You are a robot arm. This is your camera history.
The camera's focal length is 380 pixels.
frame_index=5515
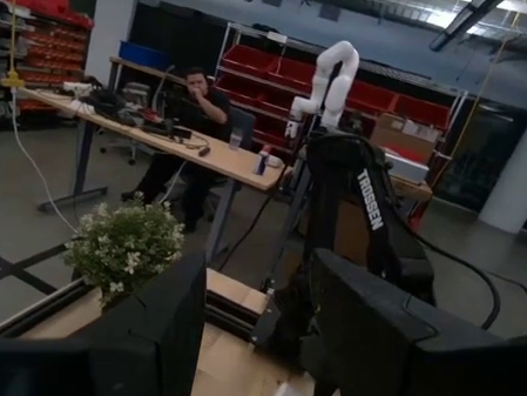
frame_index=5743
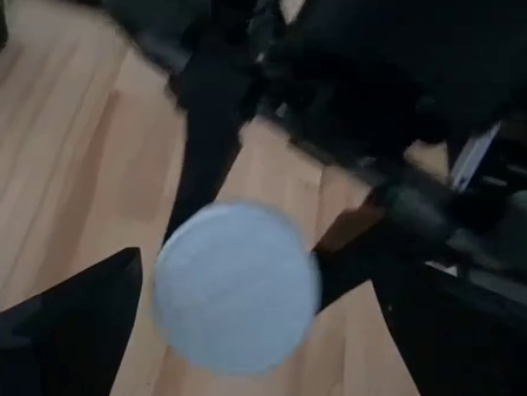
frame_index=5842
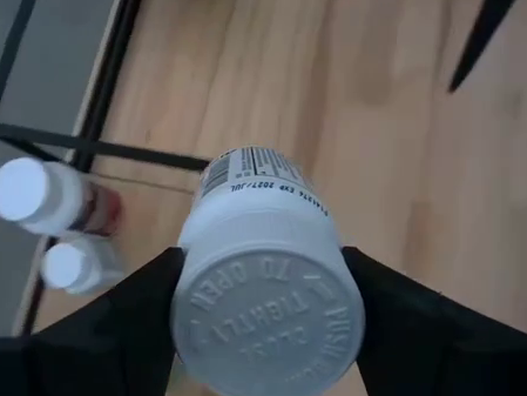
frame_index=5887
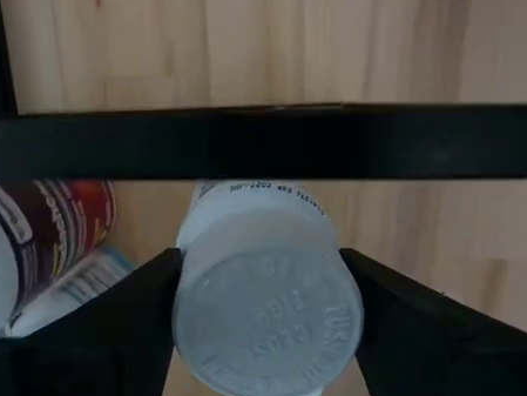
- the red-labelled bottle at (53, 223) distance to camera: 14 cm
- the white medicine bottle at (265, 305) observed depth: 8 cm
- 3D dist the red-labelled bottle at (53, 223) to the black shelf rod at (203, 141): 11 cm
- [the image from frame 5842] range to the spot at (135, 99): 48 cm
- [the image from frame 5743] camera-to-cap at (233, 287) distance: 10 cm
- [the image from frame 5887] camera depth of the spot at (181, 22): 22 cm
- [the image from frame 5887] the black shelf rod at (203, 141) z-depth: 6 cm
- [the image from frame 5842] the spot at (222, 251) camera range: 8 cm
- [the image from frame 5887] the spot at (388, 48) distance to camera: 22 cm
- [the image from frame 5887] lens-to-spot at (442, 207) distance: 24 cm
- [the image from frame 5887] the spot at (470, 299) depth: 26 cm
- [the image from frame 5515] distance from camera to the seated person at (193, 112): 292 cm
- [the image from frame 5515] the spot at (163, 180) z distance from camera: 274 cm
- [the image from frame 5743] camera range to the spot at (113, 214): 39 cm
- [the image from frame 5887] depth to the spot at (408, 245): 25 cm
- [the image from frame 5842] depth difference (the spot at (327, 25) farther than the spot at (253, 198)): 39 cm
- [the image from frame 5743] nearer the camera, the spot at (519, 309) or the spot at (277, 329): The spot at (519, 309)
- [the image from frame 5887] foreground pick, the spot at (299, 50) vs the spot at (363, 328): The spot at (363, 328)
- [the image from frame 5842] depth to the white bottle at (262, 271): 8 cm
